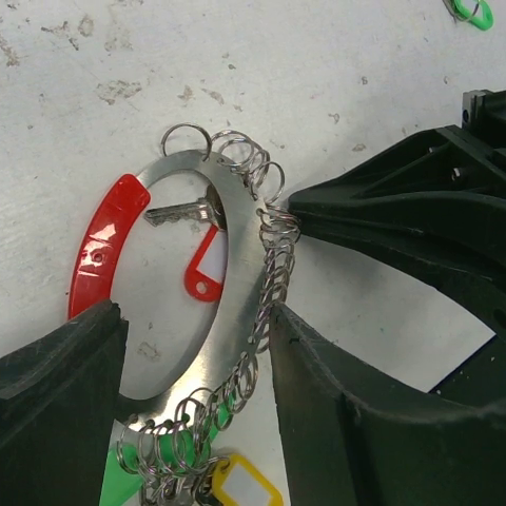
From the camera's view, which side of the yellow-tagged key at 240,477 should I push, right or left, to slide it away from the red plastic segment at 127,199? left
With x increasing toward the image's left edge, which of the red plastic segment or the yellow-tagged key at 240,477 has the larger x? the red plastic segment
Using screen coordinates where y increases downward, is the dy needed to move a cursor from the yellow-tagged key at 240,477 to the red plastic segment positive or negative? negative
